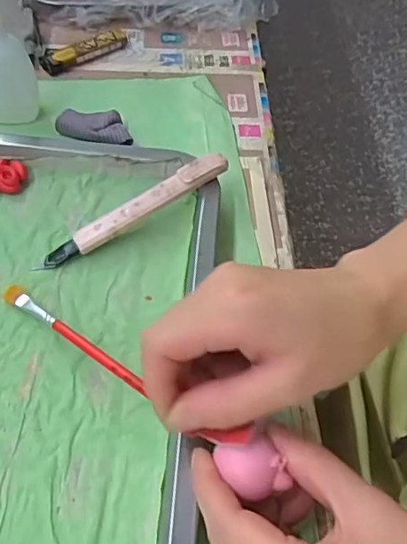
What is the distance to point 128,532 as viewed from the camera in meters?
0.24

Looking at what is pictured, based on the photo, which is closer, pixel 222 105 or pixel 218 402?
pixel 218 402

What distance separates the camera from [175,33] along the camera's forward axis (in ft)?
1.58

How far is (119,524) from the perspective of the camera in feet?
0.79

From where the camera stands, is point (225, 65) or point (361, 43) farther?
point (361, 43)

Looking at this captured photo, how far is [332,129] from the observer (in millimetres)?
1574

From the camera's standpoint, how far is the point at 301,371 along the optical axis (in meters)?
0.21

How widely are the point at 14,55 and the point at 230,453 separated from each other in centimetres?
29.6

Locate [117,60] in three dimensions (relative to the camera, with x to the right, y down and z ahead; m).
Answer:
(-0.076, -0.187, 0.453)

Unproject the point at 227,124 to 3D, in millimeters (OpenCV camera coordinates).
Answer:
(19, -116, 412)

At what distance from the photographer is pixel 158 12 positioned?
0.47 metres

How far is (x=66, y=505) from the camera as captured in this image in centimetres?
24.1

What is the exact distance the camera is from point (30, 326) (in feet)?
0.96

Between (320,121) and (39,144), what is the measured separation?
4.483 ft

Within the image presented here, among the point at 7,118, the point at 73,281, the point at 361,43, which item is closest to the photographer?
the point at 73,281

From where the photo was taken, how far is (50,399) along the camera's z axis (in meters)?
0.27

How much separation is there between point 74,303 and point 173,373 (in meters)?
0.11

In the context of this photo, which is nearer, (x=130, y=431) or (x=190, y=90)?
(x=130, y=431)

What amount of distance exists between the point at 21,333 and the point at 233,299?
0.14 m

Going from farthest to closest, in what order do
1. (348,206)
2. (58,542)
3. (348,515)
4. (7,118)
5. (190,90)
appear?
(348,206) > (190,90) > (7,118) > (58,542) > (348,515)

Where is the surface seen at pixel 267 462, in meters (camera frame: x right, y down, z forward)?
(0.026, 0.079, 0.220)

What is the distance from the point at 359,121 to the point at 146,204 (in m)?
1.46

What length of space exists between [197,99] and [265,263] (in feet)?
0.56
